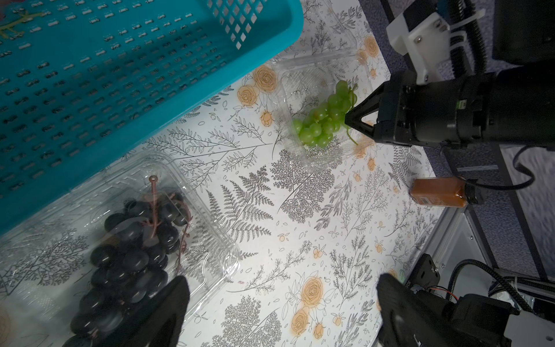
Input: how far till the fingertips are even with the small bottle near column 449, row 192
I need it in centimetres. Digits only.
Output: 23.9
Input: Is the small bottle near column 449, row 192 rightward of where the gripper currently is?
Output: Yes
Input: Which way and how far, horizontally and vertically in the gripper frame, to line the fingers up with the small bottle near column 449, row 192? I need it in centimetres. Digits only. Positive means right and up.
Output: [30.9, -10.2]
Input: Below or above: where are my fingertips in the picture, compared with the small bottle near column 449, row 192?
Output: Below
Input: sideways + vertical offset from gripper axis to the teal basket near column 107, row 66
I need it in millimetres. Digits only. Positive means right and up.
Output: [-179, 88]
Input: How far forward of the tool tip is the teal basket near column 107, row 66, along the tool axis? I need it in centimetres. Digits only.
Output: 16.4
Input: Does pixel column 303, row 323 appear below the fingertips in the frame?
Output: Yes
